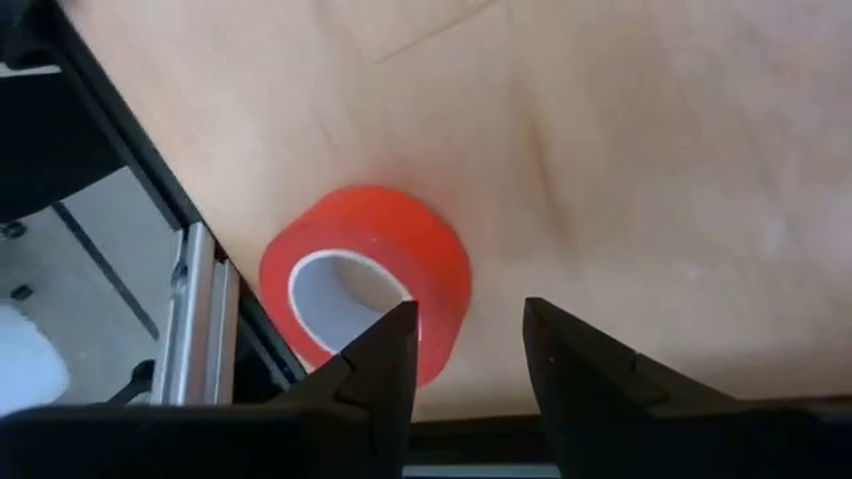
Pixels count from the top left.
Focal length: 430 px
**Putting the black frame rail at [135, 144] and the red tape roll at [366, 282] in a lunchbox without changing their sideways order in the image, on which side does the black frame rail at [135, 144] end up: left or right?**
left

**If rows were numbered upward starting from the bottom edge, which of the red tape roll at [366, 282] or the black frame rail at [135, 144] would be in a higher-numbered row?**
the black frame rail

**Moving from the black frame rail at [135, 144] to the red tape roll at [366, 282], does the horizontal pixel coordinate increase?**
yes

